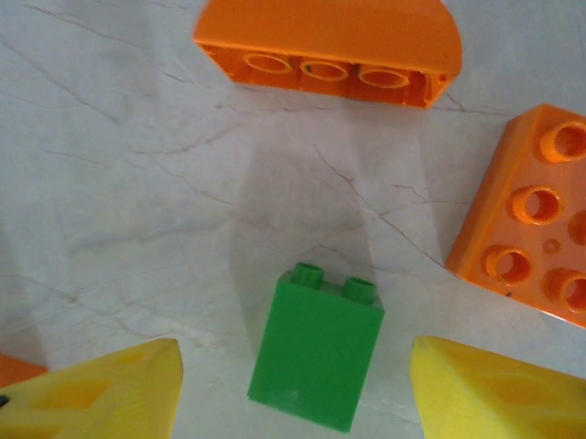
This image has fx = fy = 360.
For the curved orange lego at pixel <389, 50> to get to the orange brick at pixel <519, 247>, it must be dragged across the image to the right.
Since the orange brick at pixel <519, 247> won't move, the green brick at pixel <322, 328> must go to the right in the image to meet it.
best vertical move in the frame to get away from the curved orange lego at pixel <389, 50>: down
In image terms, the vertical direction the green brick at pixel <322, 328> must move to reach the orange brick at pixel <519, 247> is up.
